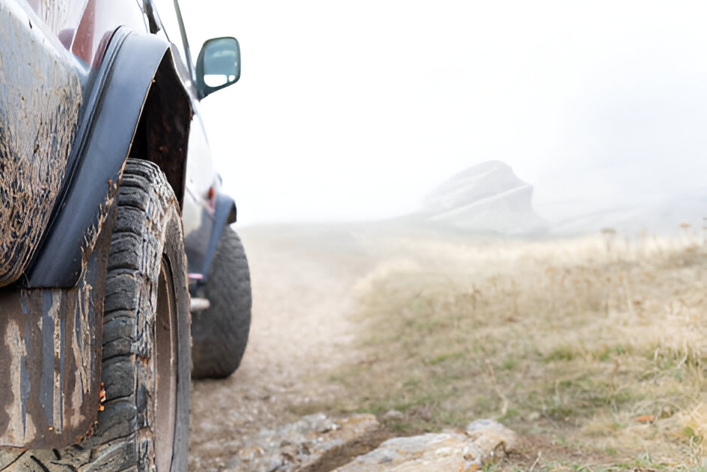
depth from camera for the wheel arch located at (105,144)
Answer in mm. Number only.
1165
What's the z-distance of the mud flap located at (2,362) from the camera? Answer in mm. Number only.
1099
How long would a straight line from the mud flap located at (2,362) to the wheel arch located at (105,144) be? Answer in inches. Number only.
14.7
